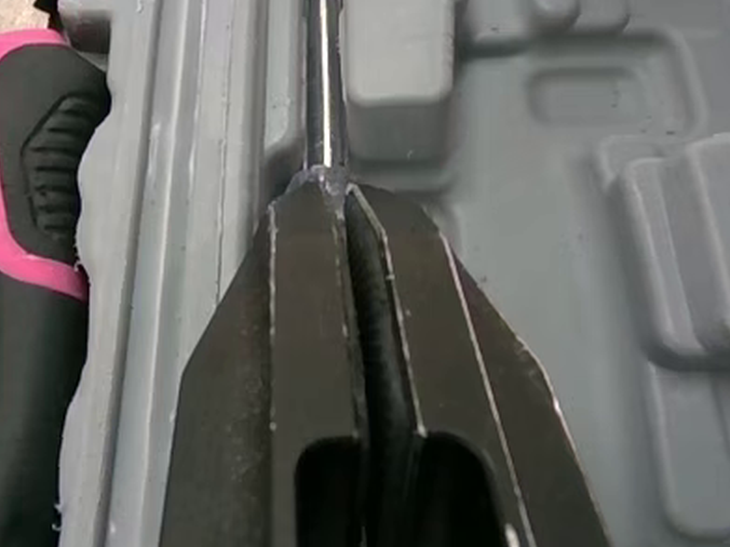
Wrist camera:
1. What is the true 3D distance from the thin metal shaft near 321,23 to the spot at pixel 15,114?
[1] 4.7 cm
[2] 8.3 cm
[1]
2. Given the thin metal shaft near 321,23 and the spot at pixel 332,239, return the one closer to the camera.
[1] the thin metal shaft near 321,23
[2] the spot at pixel 332,239
[2]
3. Please estimate how far the spot at pixel 332,239 lies from the spot at pixel 179,203.
[1] 1.1 cm
[2] 2.3 cm
[2]
4. Along the viewing direction, how far away is the spot at pixel 15,114?
[1] 1.1 cm
[2] 4.7 cm
[3] 9.8 cm
[4] 2.3 cm
[3]
5. Find the distance between the spot at pixel 399,173 and the camera.
[1] 5.4 cm
[2] 1.3 cm
[3] 2.6 cm
[4] 11.2 cm
[4]
6. Please report the distance between the lens and the spot at pixel 155,170.
[1] 2.2 cm
[2] 9.5 cm
[3] 1.1 cm
[4] 4.6 cm
[2]
7. If I'm looking through this camera, how far away is the spot at pixel 179,203?
[1] 5.0 cm
[2] 17.3 cm
[3] 9.3 cm
[4] 2.7 cm
[3]
